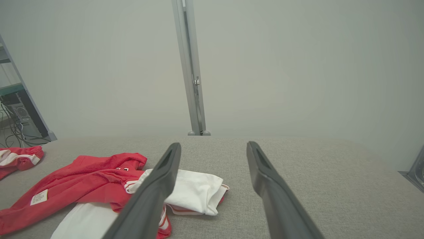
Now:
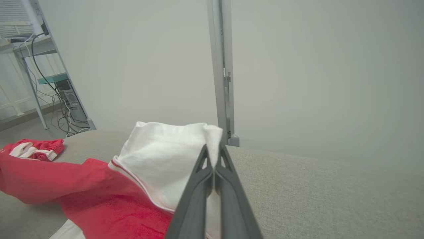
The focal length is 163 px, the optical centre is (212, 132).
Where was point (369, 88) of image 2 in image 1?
[301, 84]
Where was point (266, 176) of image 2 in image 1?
[237, 149]
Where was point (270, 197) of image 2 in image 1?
[242, 160]
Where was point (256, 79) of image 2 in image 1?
[220, 82]
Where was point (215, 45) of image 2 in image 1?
[184, 54]
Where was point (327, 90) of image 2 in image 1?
[273, 88]
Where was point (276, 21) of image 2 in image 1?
[231, 36]
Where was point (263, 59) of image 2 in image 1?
[224, 66]
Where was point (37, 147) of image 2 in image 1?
[18, 153]
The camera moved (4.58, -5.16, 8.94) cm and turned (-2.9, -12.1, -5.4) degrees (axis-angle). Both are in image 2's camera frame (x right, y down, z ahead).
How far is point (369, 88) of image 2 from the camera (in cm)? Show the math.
Same point in image 1: (301, 84)
Lens distortion: too large to triangulate
Estimated depth ≈ 44.6 cm
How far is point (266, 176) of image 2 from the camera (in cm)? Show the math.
Same point in image 1: (237, 149)
Lens distortion: small
With the camera's turn undone = (237, 149) rotated by (2.9, 12.1, 5.4) degrees = (272, 145)
Parallax in y = 145 - 176 = -31 px
Pixels from centre = 145 - 132 = 13 px
Depth = (focal length × move down - pixels from centre × move ahead) / parallax = (163 × (-5.16) - 13 × 8.94) / (-31) = (-841.08 - 116.22) / (-31) = -957.3 / (-31) = 30.9 cm
